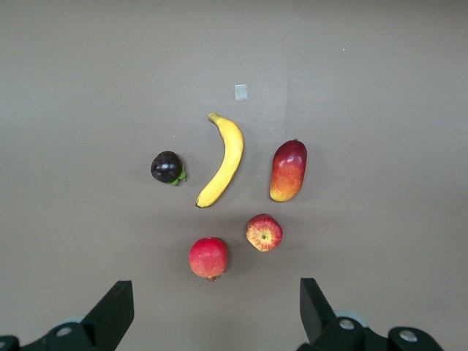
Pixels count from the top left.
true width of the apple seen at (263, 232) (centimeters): 7
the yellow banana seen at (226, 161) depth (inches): 22
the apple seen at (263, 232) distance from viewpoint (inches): 21
